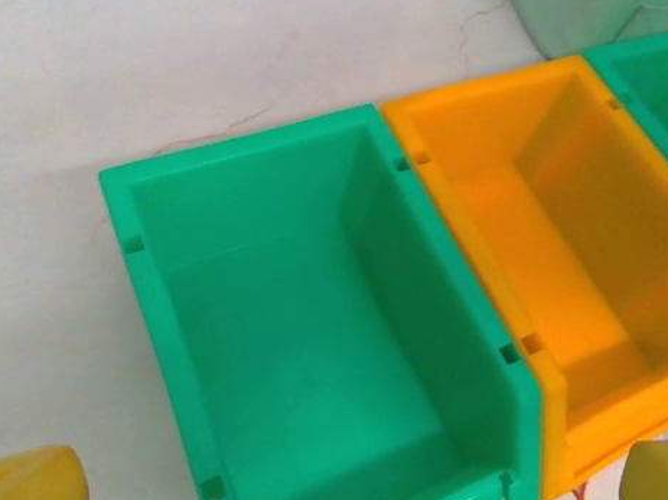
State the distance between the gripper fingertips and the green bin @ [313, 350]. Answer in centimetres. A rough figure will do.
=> ~18 cm
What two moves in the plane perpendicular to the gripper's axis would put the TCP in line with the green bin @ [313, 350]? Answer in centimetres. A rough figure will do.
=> left by 2 cm; down by 8 cm
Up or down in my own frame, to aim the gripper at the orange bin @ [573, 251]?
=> down
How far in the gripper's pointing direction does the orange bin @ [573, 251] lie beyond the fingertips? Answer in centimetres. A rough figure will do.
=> ~23 cm
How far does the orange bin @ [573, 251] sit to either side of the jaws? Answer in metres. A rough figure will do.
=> right by 0.13 m
